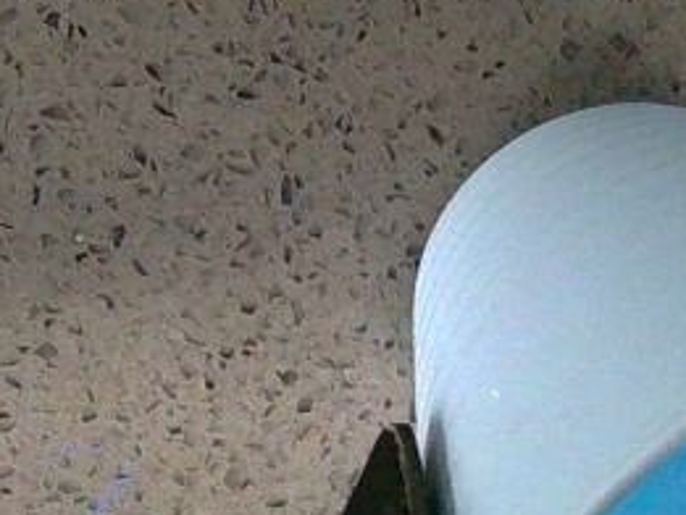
<question>Does the spot at <666, 366> or the spot at <80, 474> sit farther from the camera?</question>
<answer>spot at <80, 474></answer>
<question>Is the gap between the camera and the spot at <208, 82> smaller than 70 millimetres? Write 1 for yes and 0 for no.</question>
<answer>0</answer>
<question>From where this photo was taken, how far away is the spot at <272, 492> (millimetres)?</question>
<answer>161</answer>
